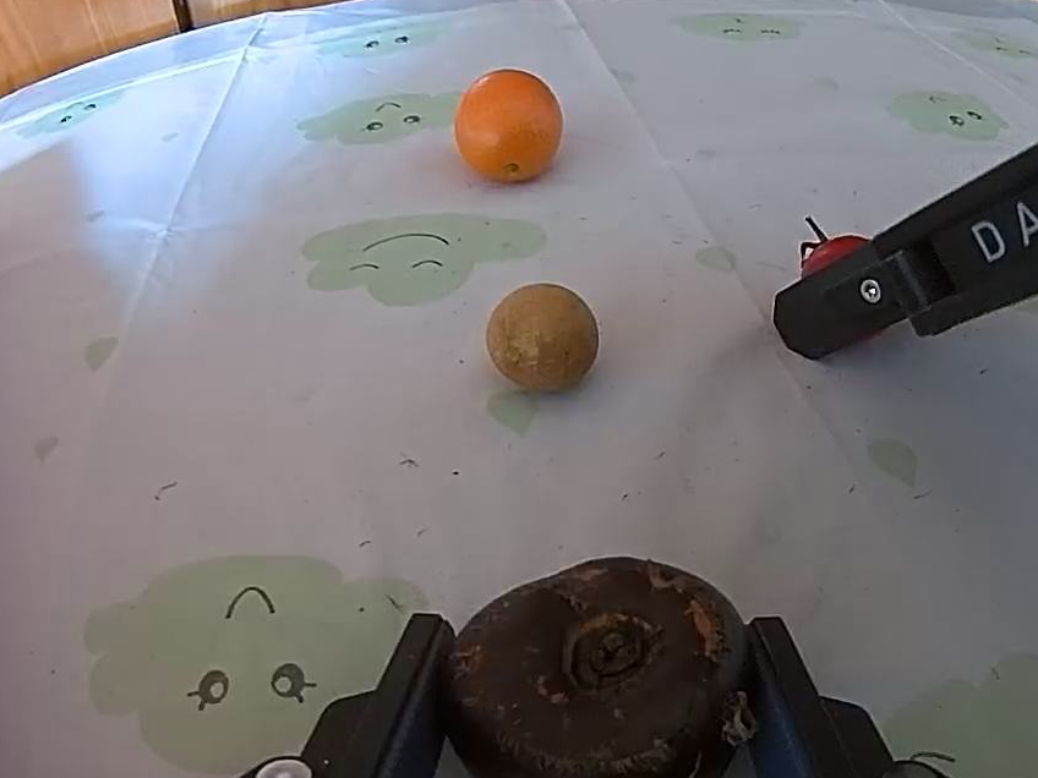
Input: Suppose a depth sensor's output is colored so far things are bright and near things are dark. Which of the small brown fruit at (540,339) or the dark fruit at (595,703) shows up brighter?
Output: the small brown fruit
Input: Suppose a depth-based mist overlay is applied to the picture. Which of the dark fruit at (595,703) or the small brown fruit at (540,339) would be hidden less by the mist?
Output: the dark fruit
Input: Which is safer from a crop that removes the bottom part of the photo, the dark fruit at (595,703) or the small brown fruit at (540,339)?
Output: the small brown fruit
